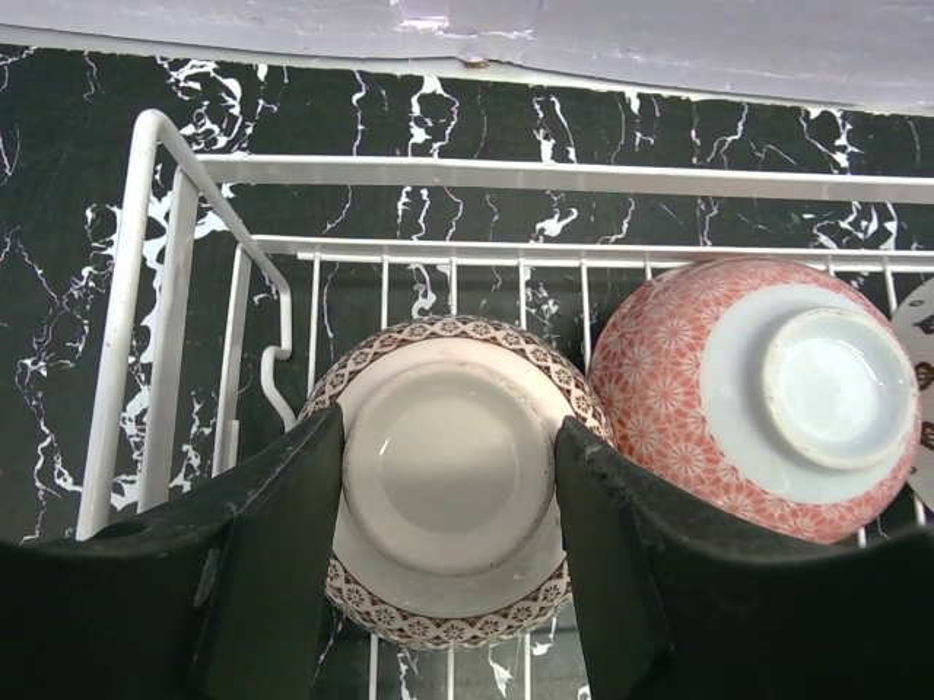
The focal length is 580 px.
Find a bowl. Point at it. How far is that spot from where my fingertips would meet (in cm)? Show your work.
Where the fingertips would meet: at (449, 426), depth ~ 14.9 cm
Bowl: at (456, 401), depth ~ 14.5 cm
Ahead = object depth - fingertip depth = 14.5 - 14.9 = -0.4 cm
Right of the fingertips ~ 0.2 cm
Down from the fingertips ~ -0.7 cm
Straight-line distance = sqrt(ahead**2 + right**2 + down**2) = sqrt((-0.4)**2 + 0.2**2 + (-0.7)**2) = 0.8 cm
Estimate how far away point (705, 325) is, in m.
0.184
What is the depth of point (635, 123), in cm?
29.5
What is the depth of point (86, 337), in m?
0.253
